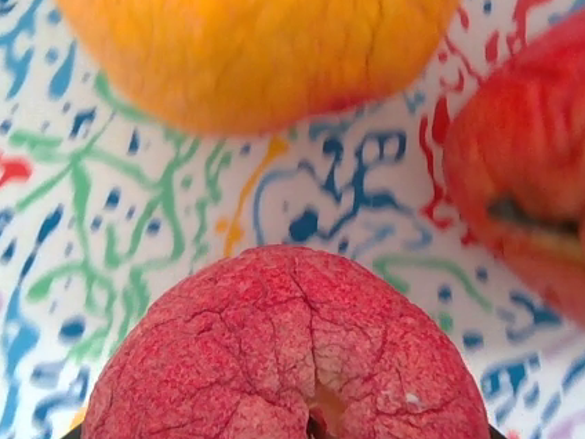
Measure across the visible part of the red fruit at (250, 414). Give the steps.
Real size ≈ 5.6 cm
Opposite edges: (87, 414), (484, 414)
Apparent size = 484 - 87 = 397 px
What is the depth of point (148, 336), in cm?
7.5
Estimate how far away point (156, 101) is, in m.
0.079
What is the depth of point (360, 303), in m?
0.078
